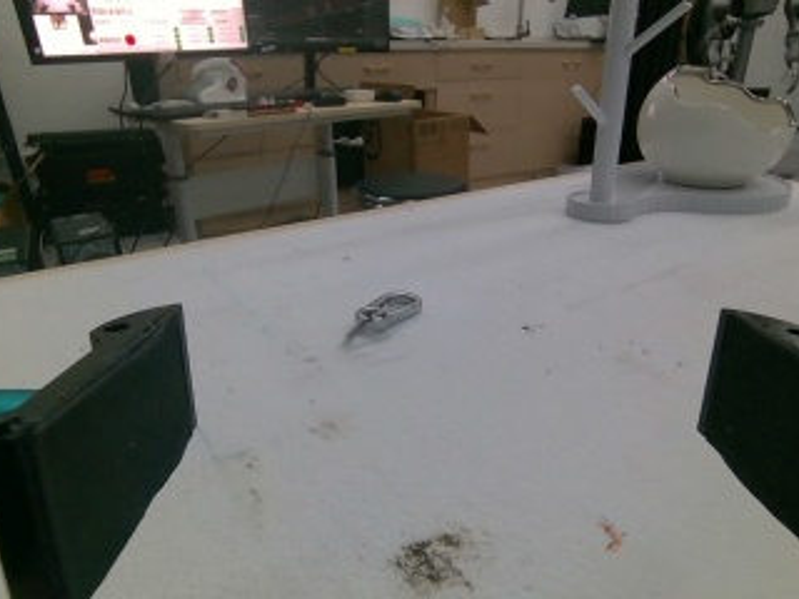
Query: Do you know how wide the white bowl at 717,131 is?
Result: 0.127 meters
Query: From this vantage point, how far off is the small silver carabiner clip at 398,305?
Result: 0.305 meters
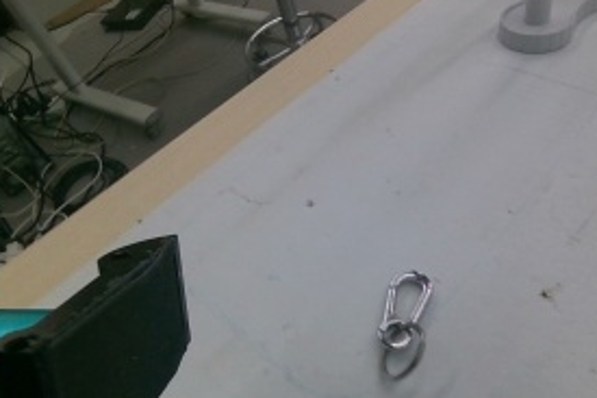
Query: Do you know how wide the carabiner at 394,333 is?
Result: 0.018 meters
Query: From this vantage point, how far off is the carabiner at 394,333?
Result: 0.242 meters
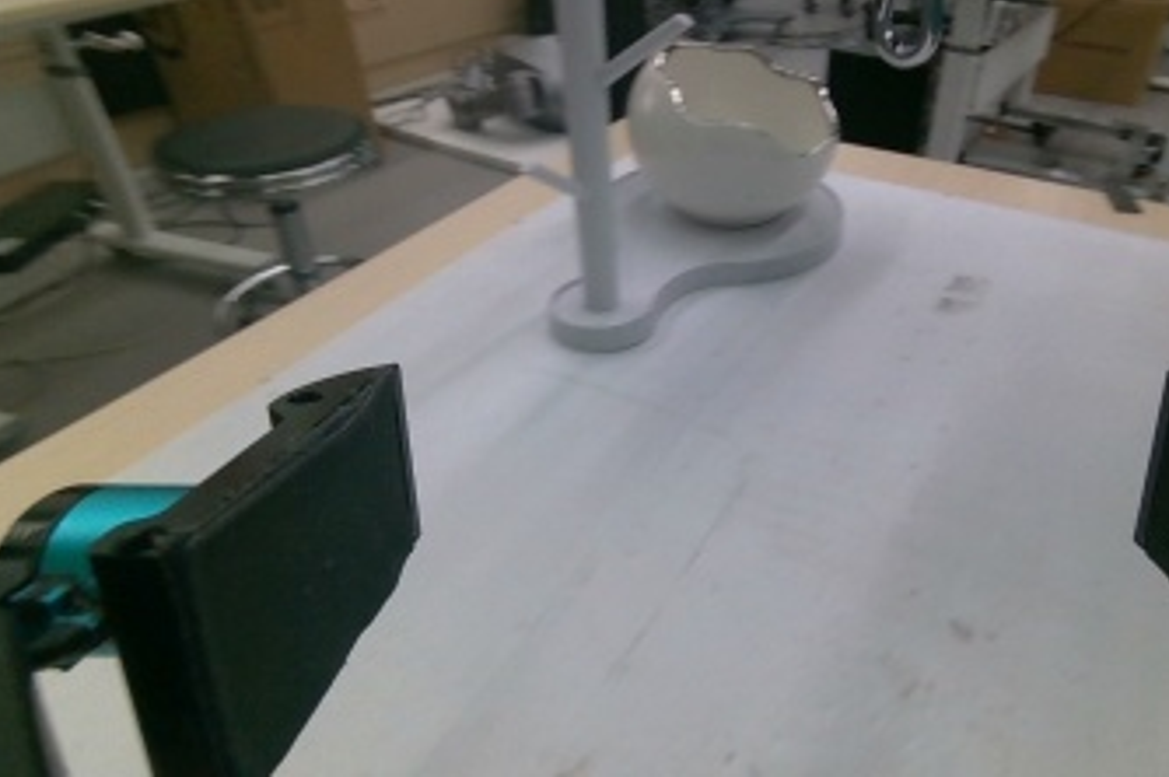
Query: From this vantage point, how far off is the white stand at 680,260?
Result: 0.455 meters
